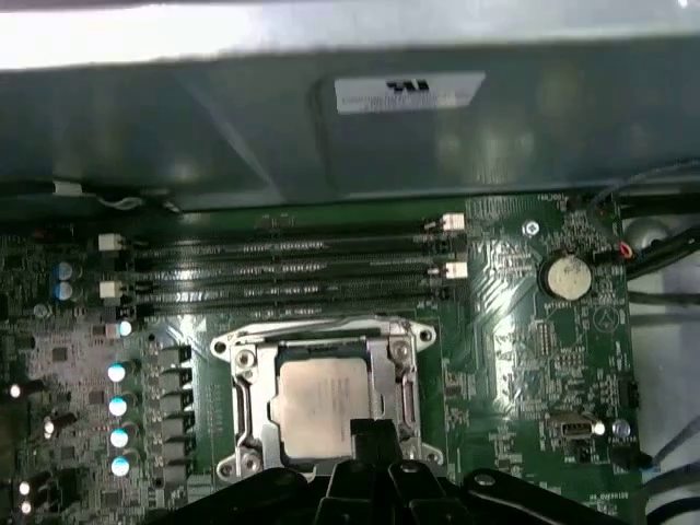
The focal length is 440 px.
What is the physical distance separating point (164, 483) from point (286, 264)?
11.5 cm

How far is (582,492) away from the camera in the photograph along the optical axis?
197mm

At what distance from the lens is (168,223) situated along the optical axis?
20.0 centimetres

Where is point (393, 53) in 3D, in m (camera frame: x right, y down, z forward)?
(0.006, -0.026, 0.053)

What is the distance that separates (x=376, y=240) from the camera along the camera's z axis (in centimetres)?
19.9

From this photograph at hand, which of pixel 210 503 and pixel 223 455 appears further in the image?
pixel 223 455

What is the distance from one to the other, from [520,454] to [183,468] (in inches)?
5.98

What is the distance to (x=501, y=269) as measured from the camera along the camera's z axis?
0.200 meters

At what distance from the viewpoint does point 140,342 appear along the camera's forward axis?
0.199 meters

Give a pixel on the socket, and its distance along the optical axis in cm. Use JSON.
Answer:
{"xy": [246, 384], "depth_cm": 19.4}

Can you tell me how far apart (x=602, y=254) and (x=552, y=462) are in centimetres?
9.8

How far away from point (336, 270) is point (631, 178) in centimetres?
12.6

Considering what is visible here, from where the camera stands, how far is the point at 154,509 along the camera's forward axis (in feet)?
0.641

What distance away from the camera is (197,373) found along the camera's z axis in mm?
198

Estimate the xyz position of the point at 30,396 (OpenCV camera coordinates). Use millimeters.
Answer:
(-146, 60, 197)

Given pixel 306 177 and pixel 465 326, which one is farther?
pixel 465 326

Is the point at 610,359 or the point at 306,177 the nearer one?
the point at 306,177

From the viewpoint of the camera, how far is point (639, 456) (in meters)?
0.188
